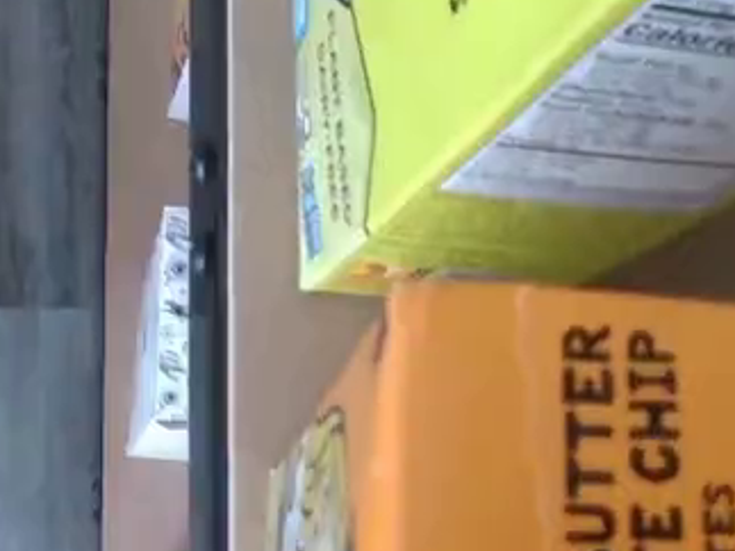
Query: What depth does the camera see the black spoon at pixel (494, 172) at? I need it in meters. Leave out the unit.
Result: No black spoon visible
